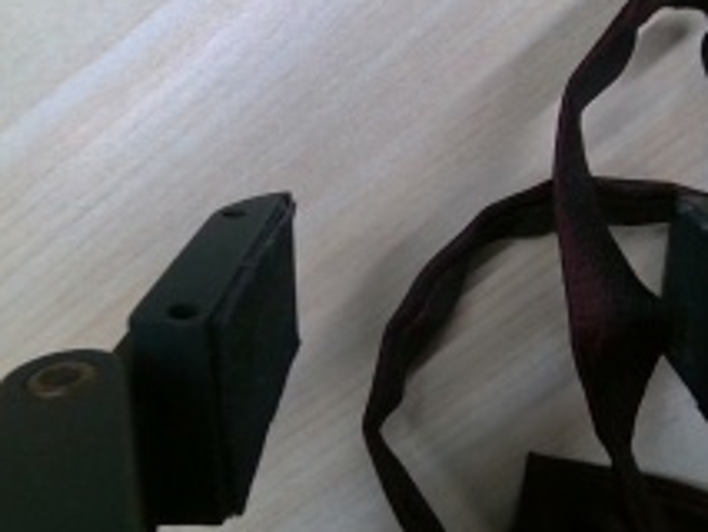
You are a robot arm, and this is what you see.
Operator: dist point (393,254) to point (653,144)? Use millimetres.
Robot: Just about 45 mm.
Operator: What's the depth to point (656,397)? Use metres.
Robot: I'd estimate 0.112 m.
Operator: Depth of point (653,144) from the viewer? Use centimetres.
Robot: Its depth is about 11.0 cm.
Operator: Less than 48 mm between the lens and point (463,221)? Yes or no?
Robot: No.
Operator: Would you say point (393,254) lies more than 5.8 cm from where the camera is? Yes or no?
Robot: Yes.
